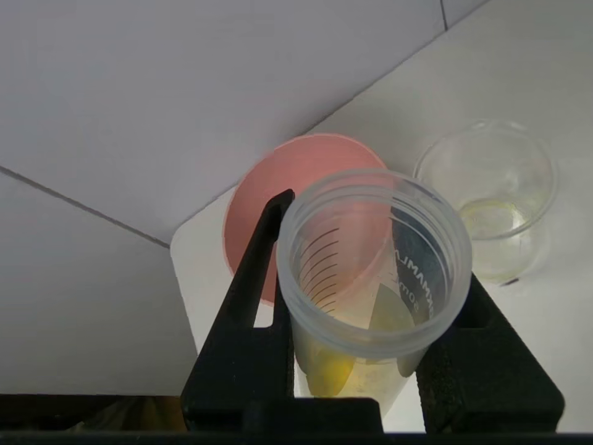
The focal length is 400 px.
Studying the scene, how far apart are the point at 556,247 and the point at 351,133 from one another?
0.218 m

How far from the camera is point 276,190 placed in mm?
379

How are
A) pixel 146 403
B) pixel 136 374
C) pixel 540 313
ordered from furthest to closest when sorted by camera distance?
pixel 146 403
pixel 136 374
pixel 540 313

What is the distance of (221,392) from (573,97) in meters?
0.386

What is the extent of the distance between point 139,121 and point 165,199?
0.105m

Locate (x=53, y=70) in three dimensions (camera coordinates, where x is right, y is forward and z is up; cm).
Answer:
(-17.5, 29.1, 11.0)

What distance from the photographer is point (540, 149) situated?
1.064 feet

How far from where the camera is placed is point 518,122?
34.3 cm

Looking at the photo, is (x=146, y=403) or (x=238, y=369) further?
(x=146, y=403)

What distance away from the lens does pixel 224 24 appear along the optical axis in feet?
1.037

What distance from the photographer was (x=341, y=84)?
414 mm

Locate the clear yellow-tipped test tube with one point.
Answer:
(372, 272)

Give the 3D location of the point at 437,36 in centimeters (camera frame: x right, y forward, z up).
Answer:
(14.9, 41.3, 19.7)

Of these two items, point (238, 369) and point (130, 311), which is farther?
point (130, 311)

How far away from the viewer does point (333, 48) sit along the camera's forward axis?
1.229 ft

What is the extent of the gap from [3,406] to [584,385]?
850 mm

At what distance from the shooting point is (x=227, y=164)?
17.10 inches

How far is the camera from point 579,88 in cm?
32.9
